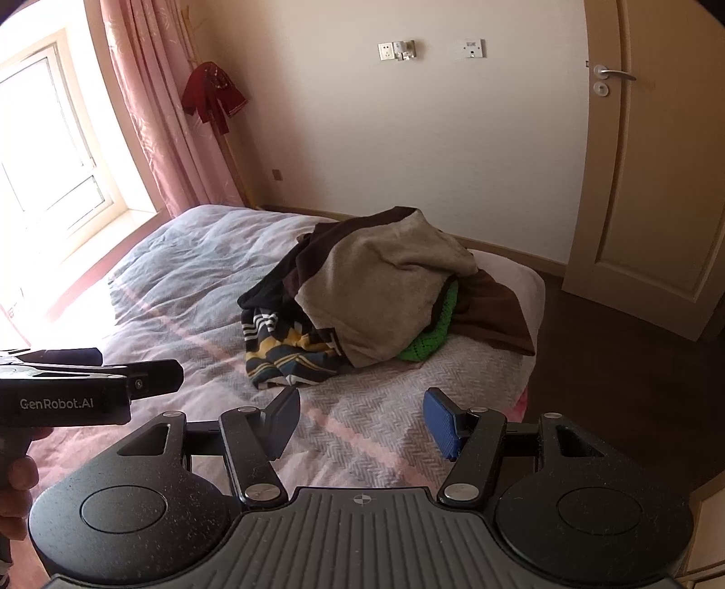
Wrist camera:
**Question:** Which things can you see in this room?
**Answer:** I can see a bed, a pile of clothes, a window, a curtain, a small hanging red item, wall sockets, a door, a black gripper and part of a hand.

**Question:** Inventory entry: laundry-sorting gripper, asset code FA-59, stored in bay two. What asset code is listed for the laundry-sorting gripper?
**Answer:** FA-59

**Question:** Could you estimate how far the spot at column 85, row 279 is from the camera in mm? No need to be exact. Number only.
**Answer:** 1481

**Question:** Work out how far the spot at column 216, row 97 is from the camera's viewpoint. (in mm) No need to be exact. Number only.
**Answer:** 1547

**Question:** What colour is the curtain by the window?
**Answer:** The curtain is pink.

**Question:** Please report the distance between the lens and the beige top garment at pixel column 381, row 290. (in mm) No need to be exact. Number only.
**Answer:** 627

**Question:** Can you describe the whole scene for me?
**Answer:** A bedroom is seen from a camera mounted above a black gripper, with a heap of clothes lying on a bed. A bright window with a curtain is on the left, and a door with a metal handle is on the right. A hand and a device are partly visible at the left edge.

